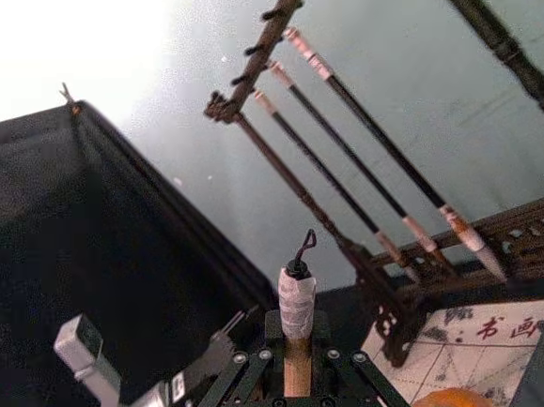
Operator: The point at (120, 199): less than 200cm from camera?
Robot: Yes.
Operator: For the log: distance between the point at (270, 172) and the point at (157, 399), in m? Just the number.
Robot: 0.404
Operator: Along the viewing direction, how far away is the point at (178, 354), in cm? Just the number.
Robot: 93.5
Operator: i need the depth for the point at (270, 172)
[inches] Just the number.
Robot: 26.9
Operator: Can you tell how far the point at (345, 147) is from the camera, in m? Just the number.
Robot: 0.323
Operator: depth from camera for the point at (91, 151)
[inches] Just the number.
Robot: 41.2
